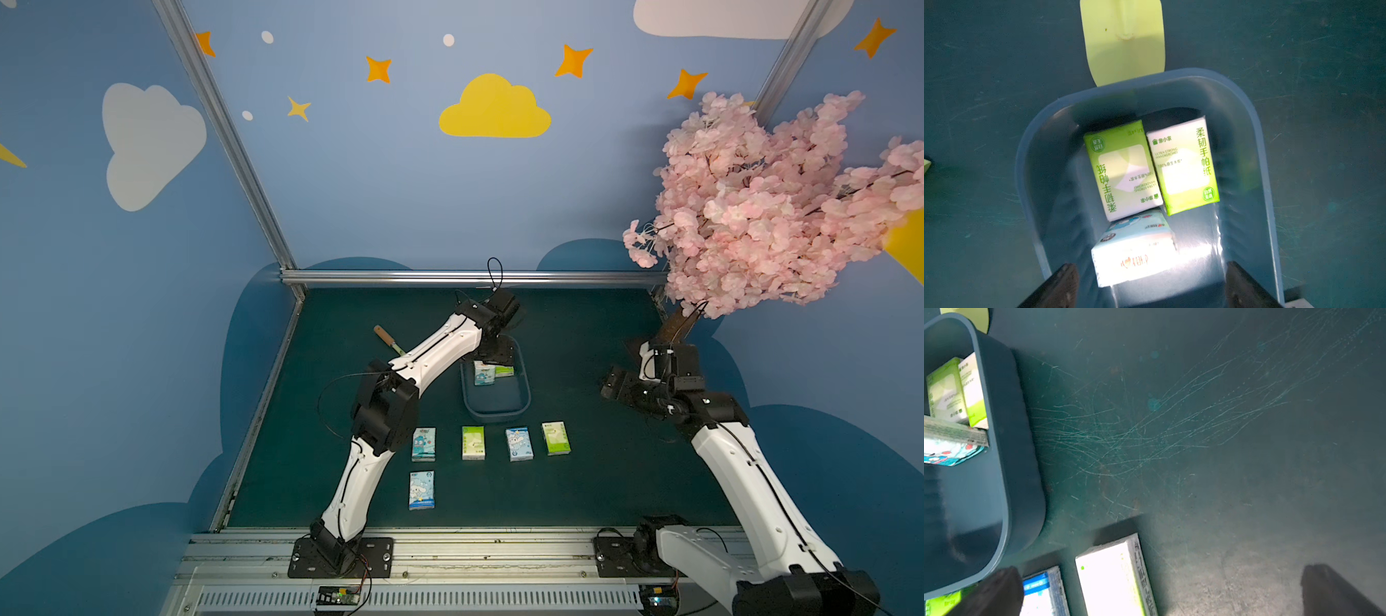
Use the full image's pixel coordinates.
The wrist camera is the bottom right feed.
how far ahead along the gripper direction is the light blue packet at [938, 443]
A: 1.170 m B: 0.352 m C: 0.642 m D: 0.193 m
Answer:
D
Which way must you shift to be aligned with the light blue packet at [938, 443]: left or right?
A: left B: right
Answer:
A
